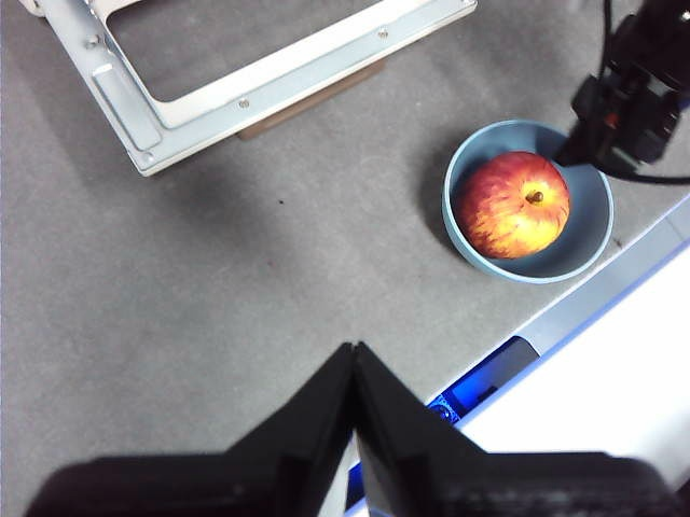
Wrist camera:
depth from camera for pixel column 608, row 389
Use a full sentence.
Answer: The camera is separated from pixel column 608, row 389 by 395 mm.
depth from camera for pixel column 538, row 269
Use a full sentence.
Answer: The camera is separated from pixel column 538, row 269 by 367 mm.
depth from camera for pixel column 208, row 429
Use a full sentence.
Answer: The camera is separated from pixel column 208, row 429 by 328 mm.
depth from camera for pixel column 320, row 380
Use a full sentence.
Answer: The camera is separated from pixel column 320, row 380 by 105 mm.
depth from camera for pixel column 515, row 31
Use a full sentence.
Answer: The camera is separated from pixel column 515, row 31 by 443 mm.
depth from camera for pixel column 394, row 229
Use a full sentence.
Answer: The camera is separated from pixel column 394, row 229 by 381 mm.
